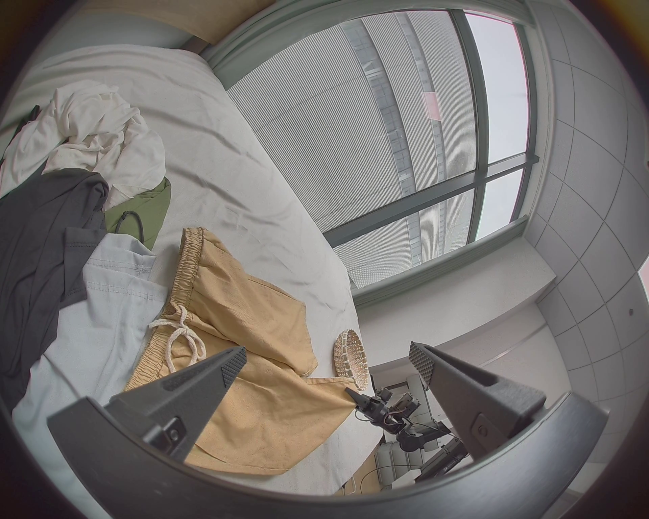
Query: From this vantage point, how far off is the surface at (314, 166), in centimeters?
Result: 115.9
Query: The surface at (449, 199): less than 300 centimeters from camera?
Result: yes
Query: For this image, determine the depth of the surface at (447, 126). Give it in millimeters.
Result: 966
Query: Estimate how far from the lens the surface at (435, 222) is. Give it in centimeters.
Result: 158.2
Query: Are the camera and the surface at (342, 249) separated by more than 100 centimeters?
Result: yes
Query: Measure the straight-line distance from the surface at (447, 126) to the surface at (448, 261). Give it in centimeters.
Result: 144.2
